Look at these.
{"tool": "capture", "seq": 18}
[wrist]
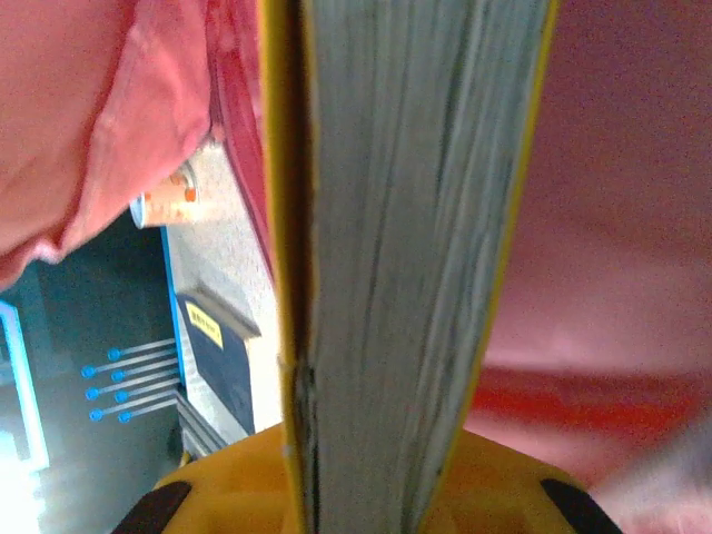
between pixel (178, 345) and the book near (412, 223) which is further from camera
pixel (178, 345)
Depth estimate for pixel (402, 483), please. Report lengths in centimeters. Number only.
5.7
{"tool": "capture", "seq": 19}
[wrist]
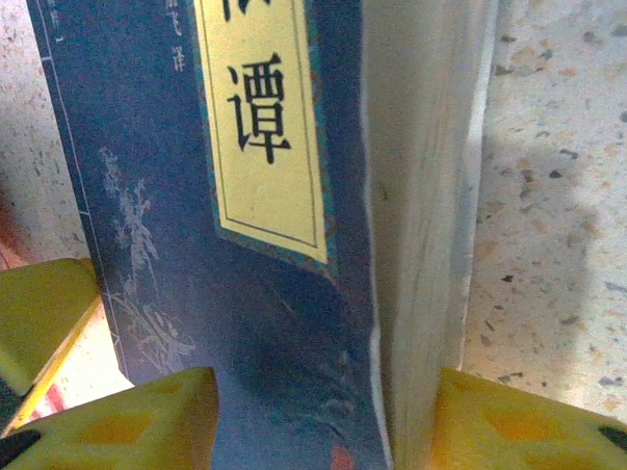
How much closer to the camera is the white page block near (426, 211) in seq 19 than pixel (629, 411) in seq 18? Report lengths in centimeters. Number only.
10.3
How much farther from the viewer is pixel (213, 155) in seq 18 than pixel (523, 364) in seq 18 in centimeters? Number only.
26.6
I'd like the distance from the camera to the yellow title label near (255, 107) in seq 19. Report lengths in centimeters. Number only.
7.3
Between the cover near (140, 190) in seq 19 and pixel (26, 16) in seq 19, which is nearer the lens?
cover near (140, 190) in seq 19
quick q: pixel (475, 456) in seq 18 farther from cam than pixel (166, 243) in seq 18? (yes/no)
No
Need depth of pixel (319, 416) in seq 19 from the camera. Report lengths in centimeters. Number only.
8.7
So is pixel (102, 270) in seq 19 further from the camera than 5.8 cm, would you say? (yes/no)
Yes
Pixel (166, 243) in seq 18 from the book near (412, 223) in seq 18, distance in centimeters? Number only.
72.3
